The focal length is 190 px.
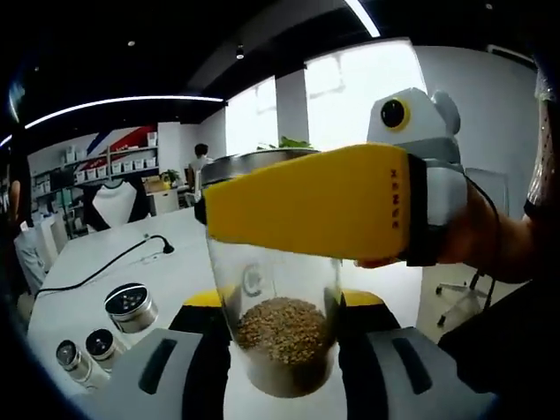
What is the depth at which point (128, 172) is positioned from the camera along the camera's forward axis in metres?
3.39

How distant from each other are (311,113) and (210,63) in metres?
1.92

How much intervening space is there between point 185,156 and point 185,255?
16.355 feet

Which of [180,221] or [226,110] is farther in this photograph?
[226,110]

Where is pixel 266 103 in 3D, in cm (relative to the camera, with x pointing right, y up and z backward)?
(-26.6, 197.8, -305.4)

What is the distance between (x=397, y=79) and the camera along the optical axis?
60.29 inches

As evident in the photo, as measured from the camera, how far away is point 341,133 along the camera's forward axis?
7.506ft

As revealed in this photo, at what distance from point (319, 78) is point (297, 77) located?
38.6cm

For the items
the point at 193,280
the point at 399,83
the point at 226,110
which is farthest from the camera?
the point at 226,110

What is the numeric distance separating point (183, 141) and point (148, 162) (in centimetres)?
118.1

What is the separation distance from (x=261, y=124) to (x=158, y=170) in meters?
2.95

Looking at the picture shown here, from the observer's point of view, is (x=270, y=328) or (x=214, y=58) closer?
(x=270, y=328)

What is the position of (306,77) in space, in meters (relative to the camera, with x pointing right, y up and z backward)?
(0.407, 2.077, -2.346)

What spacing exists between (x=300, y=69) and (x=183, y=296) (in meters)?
3.19

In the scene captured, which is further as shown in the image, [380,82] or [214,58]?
[214,58]

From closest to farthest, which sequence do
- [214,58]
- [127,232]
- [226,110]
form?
[127,232], [214,58], [226,110]

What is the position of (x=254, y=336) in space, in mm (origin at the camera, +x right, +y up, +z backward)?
(-12, -58, -70)

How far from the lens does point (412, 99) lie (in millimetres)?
87

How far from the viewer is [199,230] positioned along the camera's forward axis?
25.78 inches

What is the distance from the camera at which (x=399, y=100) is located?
96 millimetres

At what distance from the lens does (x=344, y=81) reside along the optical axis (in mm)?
2023

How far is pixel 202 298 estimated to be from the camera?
0.299ft

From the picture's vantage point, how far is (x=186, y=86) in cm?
277.9
